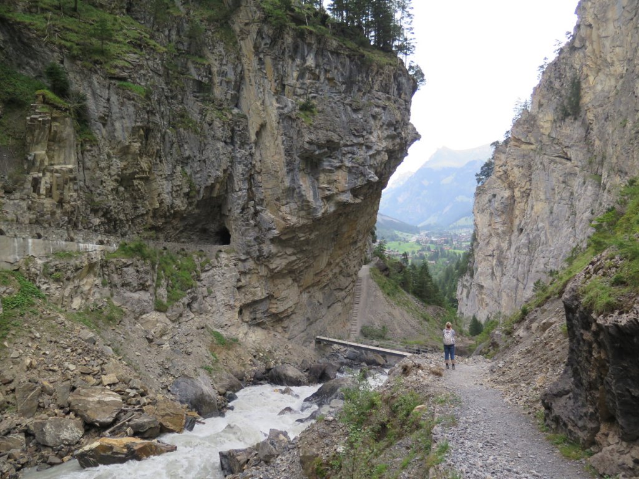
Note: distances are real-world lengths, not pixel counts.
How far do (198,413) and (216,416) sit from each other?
810mm

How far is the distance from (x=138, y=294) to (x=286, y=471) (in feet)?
45.4

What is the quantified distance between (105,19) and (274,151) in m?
12.5

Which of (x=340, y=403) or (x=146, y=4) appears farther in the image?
(x=146, y=4)

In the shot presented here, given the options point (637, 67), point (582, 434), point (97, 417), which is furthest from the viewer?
point (637, 67)

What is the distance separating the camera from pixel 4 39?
20.2m

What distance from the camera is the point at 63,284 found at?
58.7ft

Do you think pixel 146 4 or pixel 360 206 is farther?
pixel 360 206

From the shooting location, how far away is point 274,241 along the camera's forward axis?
3097 cm

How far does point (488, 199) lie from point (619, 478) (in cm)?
5456

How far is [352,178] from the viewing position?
106ft

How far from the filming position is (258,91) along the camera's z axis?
2997 centimetres

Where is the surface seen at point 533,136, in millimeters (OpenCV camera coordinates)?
(24483, -11831, 48438)

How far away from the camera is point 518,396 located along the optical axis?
10500 millimetres

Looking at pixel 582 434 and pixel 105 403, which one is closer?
pixel 582 434

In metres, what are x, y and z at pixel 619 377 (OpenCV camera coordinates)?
(4.39, 2.01, 6.17)

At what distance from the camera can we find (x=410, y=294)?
49375mm

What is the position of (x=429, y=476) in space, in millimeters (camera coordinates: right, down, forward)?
(1916, 4155, 7398)

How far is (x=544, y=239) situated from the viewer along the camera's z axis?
141 feet

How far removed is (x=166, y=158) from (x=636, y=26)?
35.3m

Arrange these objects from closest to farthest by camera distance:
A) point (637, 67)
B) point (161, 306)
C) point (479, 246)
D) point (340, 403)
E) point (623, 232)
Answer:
point (623, 232) < point (340, 403) < point (161, 306) < point (637, 67) < point (479, 246)

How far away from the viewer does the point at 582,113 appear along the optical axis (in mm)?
40875

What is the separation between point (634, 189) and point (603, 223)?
7.29 feet
